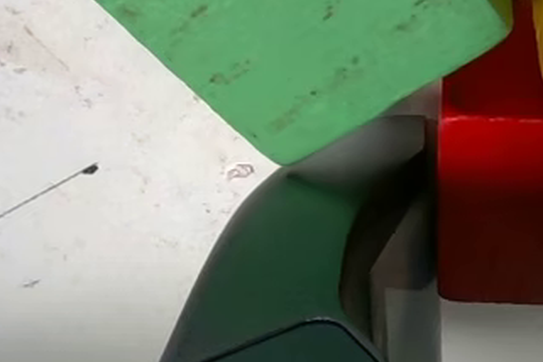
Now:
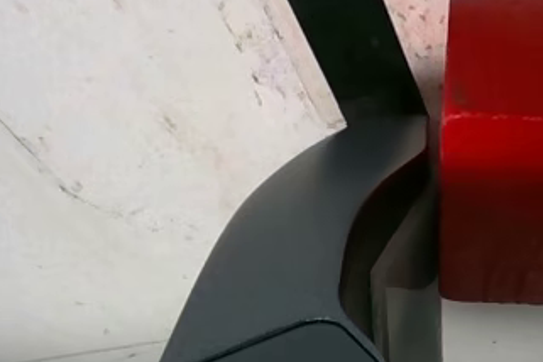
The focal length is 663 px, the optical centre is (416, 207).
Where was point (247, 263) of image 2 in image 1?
on the gripper
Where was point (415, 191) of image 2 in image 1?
on the gripper
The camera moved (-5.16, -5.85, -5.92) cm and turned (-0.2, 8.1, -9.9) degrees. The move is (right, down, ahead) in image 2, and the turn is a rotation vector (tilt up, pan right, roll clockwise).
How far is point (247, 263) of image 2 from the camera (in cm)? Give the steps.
In image 1: it moves with the camera, so can't triangulate
Depth by eye ≈ 8.4 cm
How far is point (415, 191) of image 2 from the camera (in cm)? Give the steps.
In image 1: it moves with the camera, so can't triangulate
Depth by eye ≈ 10.1 cm
